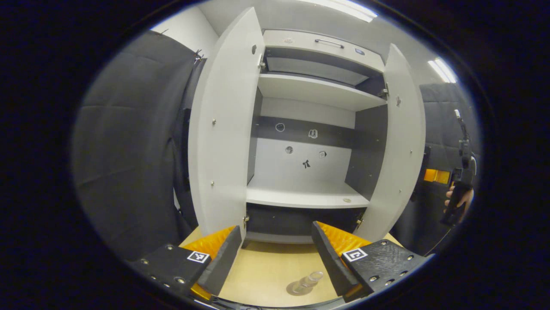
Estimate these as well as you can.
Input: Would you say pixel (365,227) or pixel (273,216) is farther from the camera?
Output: pixel (273,216)
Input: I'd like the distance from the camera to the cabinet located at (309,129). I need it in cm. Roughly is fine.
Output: 68
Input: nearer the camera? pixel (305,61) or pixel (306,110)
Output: pixel (305,61)
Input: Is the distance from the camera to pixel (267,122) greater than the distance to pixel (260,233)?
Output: yep
